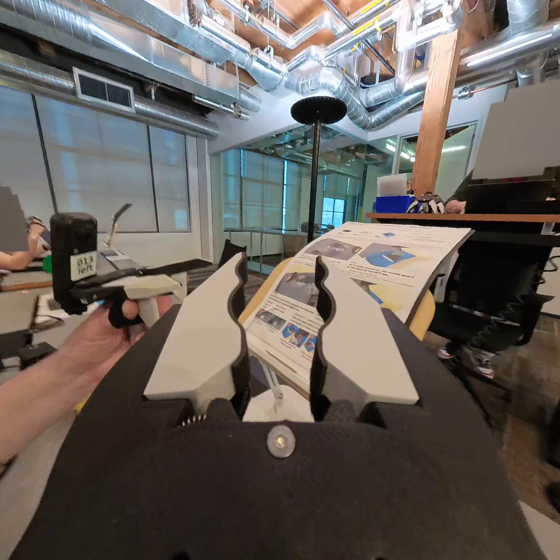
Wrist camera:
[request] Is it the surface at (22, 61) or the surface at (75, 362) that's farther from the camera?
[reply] the surface at (22, 61)
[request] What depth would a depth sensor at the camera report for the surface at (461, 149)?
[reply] approximately 10.3 feet
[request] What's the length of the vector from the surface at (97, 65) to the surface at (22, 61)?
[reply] approximately 2.9 feet
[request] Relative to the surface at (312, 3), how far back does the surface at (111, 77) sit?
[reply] approximately 3.3 feet
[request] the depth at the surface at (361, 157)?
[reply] approximately 15.0 feet
